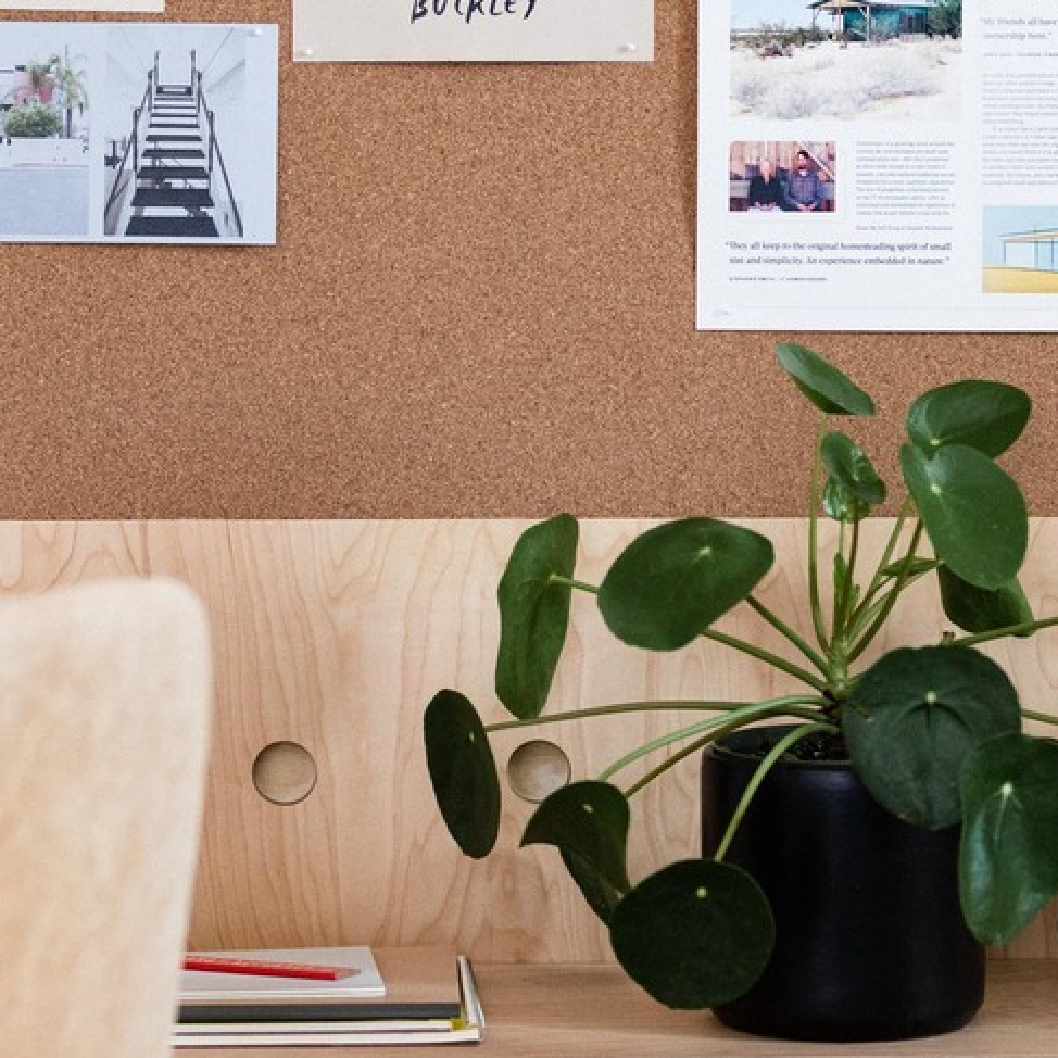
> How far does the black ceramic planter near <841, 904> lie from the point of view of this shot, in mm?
1844 millimeters
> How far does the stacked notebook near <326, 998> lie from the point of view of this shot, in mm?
1899 millimeters
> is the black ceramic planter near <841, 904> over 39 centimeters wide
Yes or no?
no
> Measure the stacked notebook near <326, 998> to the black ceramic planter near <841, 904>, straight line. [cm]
29.8 centimeters
